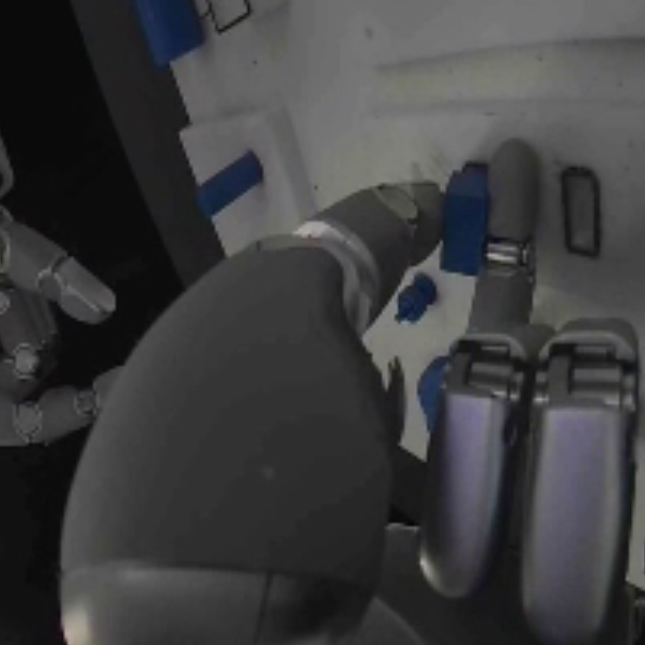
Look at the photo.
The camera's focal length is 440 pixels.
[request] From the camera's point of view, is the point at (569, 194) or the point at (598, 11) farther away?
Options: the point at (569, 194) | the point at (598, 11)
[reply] the point at (569, 194)
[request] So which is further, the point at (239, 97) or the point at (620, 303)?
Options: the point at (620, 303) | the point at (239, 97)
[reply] the point at (239, 97)
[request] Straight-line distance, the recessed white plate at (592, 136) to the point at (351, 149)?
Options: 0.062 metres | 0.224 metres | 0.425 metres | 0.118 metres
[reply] 0.118 metres
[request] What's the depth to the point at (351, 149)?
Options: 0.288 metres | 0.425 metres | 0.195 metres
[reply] 0.195 metres
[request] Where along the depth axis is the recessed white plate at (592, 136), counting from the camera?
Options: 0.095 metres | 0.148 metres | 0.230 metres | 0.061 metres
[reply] 0.095 metres
